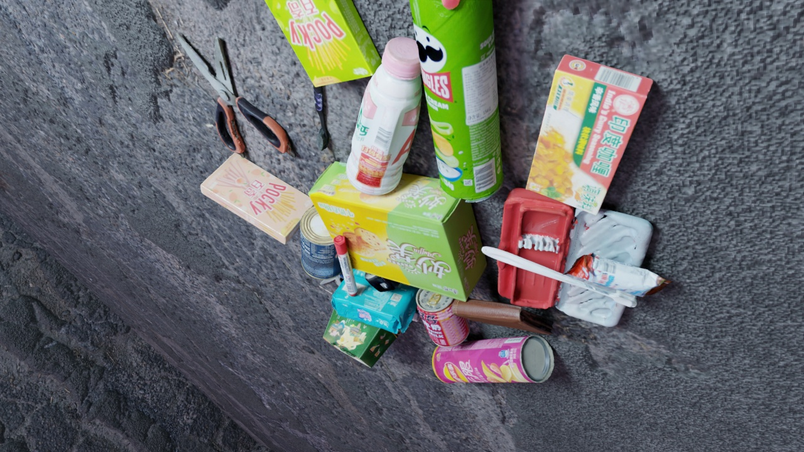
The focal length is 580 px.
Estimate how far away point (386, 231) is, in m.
0.734
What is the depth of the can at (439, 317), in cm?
88.4
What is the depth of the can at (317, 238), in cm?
90.2
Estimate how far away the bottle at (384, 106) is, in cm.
62.7
